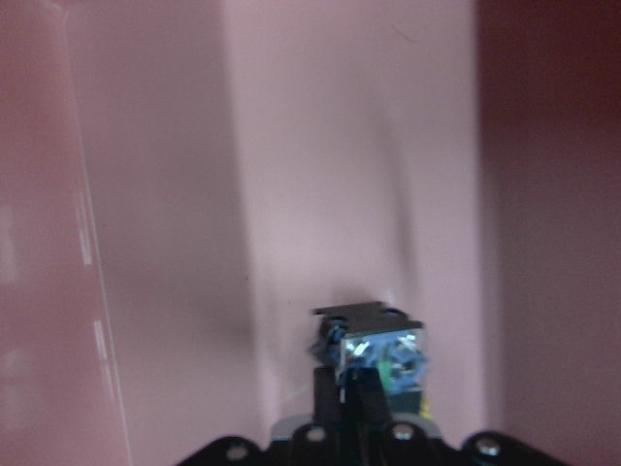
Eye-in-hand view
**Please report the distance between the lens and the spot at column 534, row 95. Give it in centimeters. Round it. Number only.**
17

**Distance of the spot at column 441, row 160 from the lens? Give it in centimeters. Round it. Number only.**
18

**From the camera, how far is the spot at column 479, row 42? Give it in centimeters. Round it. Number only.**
17

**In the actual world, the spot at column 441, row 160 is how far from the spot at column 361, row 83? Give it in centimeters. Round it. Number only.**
4

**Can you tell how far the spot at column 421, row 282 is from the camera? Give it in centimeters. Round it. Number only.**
18

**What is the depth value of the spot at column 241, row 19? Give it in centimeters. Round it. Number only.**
17

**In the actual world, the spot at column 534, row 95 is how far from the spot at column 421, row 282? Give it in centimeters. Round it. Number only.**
8

